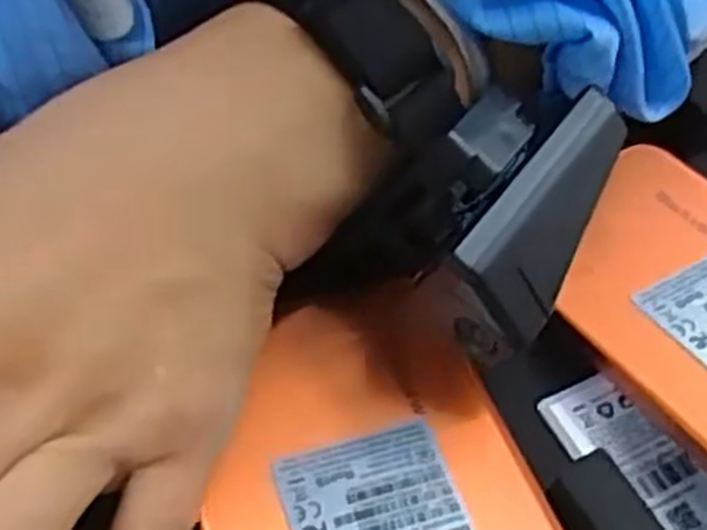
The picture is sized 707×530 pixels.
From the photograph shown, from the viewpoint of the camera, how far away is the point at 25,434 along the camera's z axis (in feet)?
0.67

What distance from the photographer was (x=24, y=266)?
0.21m

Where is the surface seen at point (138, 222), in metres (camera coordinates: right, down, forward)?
(-0.047, -0.009, 0.217)

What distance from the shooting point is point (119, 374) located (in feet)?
0.69

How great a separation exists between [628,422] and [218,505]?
0.370 feet

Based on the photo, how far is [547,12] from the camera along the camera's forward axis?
0.24m

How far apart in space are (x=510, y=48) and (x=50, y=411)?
0.14 meters

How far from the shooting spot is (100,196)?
218mm

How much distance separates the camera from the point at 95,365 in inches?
8.25

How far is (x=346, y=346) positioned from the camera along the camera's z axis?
26.5cm

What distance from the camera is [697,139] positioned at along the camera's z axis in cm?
34.2

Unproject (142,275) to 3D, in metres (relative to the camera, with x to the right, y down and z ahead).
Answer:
(-0.046, 0.002, 0.215)

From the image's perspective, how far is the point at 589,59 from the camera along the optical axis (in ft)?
0.80

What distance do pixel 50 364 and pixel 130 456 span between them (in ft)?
0.09

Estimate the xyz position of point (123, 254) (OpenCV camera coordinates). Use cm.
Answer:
(-5.0, -0.2, 21.5)
